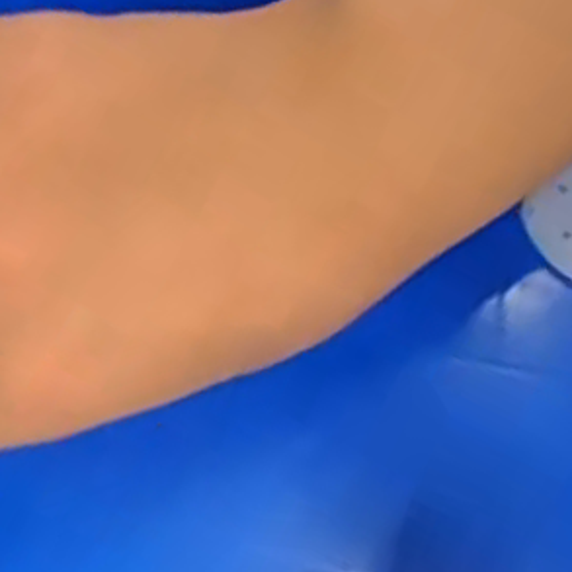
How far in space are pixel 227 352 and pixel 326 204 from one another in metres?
0.038

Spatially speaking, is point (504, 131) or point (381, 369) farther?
point (381, 369)

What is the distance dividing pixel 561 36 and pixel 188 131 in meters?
0.078

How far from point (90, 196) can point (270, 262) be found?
0.038m

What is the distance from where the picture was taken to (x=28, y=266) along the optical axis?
242mm

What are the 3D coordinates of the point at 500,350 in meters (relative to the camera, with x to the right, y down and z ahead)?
(0.059, 0.018, 0.334)

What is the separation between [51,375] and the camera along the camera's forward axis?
247mm

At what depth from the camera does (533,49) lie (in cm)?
24.2

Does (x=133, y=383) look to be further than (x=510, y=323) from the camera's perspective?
No

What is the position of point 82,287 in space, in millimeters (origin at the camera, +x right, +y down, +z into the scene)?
(-40, 0, 242)

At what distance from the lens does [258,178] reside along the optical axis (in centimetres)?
24.2

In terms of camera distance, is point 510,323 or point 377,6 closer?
point 377,6

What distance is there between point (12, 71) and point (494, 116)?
9.9 centimetres

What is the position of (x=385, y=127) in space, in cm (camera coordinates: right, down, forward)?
(2.0, -3.2, 24.3)

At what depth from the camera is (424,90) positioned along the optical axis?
243 millimetres

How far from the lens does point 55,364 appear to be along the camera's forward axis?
9.68 inches

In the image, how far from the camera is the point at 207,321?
0.248 meters

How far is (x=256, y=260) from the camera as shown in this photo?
0.806ft

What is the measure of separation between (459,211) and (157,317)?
6.6cm

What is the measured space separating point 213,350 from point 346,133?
0.172 ft

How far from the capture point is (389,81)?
0.242 metres
